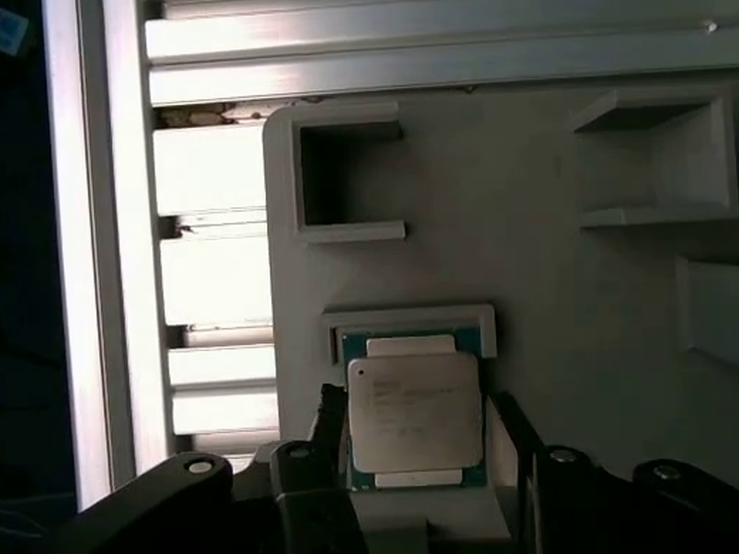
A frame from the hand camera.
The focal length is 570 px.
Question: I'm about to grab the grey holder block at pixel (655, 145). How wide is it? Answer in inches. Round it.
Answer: 2 in or so.

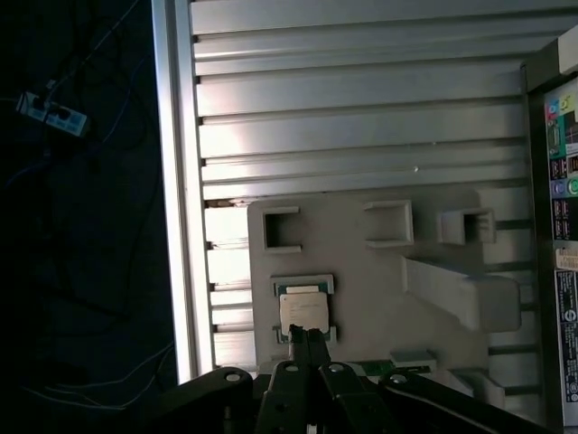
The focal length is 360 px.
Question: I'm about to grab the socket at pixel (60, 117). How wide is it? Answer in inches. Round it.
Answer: 3 in or so.

